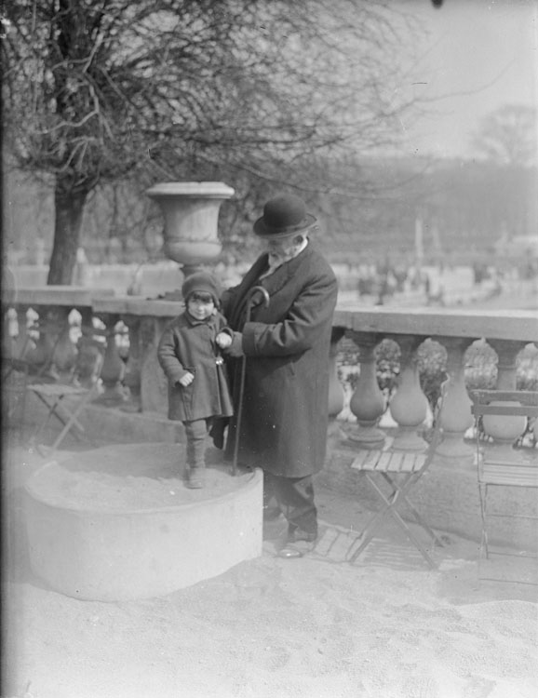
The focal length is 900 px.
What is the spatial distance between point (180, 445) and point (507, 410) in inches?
77.4

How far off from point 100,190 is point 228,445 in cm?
628

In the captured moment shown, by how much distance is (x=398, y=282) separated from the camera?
29.7 m

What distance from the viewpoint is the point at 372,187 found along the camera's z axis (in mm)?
10445

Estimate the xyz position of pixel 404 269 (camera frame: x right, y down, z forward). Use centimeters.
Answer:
(567, -333, 3750)

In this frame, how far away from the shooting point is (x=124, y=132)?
9.01 m

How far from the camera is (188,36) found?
359 inches

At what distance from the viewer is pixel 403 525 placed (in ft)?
15.1

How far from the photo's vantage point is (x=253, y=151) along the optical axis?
9.78 metres

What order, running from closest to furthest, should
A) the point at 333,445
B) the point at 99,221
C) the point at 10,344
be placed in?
the point at 333,445 < the point at 10,344 < the point at 99,221

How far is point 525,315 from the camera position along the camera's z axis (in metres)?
4.78

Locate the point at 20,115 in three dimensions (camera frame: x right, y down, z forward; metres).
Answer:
(-2.34, -2.20, 8.45)

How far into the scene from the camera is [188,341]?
4.48 metres

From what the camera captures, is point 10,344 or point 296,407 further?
point 10,344

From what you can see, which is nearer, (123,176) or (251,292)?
(251,292)

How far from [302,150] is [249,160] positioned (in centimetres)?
60

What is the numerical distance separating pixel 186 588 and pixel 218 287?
5.16 ft

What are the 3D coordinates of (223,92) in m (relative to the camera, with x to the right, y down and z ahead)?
(-0.48, -2.74, 9.56)

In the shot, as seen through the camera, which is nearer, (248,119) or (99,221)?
(248,119)

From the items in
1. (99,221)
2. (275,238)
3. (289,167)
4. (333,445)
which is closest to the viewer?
(275,238)

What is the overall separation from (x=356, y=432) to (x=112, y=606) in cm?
207

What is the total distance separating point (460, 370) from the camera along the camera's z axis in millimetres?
5164

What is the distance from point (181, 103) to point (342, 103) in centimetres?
174
